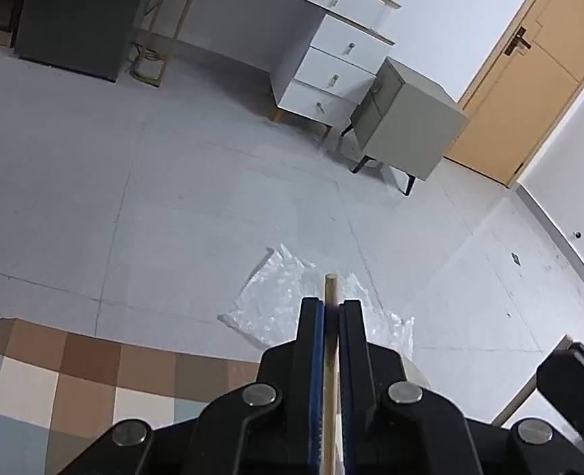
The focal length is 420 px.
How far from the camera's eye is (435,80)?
2.21 m

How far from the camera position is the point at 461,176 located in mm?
2518

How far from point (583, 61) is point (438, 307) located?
2272 millimetres

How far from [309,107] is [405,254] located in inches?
30.00

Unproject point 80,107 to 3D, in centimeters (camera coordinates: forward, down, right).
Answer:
(126.6, -43.6, -74.4)

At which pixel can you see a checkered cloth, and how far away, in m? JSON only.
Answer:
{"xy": [60, 393], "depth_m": 0.343}

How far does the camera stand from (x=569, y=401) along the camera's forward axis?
0.346 ft

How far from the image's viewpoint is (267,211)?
4.385 ft

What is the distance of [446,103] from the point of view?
1574 millimetres

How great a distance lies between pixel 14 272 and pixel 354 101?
1.51 metres

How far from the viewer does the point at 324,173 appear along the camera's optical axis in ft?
5.55

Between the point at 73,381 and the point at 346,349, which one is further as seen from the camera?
the point at 73,381

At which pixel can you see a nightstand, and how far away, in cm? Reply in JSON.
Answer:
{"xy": [408, 119], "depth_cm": 162.2}

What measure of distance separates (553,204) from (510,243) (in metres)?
0.88

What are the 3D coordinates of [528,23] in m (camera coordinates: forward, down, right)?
(1.985, -1.287, 1.416)

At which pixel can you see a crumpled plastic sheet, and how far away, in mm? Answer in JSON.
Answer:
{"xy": [283, 292], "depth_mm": 1080}

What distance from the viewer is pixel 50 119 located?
1.15 meters

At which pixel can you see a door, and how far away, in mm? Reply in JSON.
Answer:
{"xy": [553, 42], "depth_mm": 2079}

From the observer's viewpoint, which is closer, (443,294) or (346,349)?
(346,349)

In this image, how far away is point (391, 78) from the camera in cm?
164.0

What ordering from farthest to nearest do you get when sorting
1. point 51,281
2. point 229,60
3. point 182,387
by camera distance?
point 229,60 > point 51,281 > point 182,387
